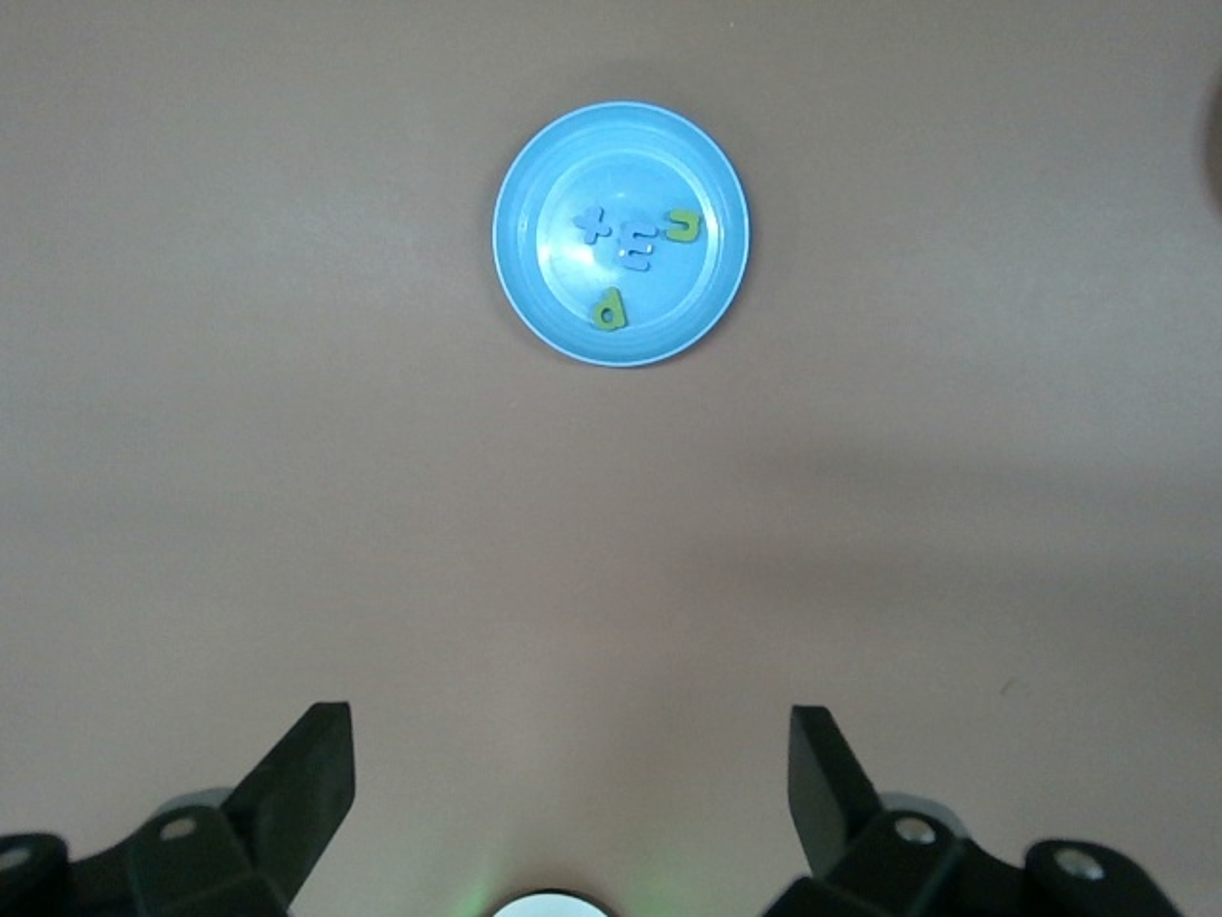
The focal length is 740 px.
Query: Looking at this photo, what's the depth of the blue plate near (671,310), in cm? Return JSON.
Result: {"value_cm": 59.9}
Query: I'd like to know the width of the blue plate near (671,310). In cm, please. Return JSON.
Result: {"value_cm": 20.1}
